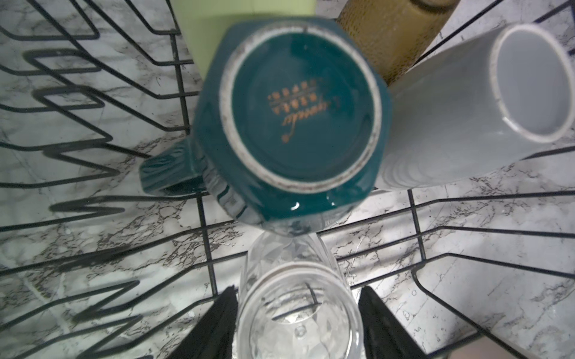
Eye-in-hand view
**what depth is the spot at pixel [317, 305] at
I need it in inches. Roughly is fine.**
4

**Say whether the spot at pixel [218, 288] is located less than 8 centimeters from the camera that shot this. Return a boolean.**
False

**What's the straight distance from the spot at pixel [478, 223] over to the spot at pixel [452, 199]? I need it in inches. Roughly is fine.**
2

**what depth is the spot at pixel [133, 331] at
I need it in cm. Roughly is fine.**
17

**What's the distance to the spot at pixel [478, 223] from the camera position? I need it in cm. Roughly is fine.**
23

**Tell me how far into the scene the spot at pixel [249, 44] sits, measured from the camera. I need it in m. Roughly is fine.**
0.05

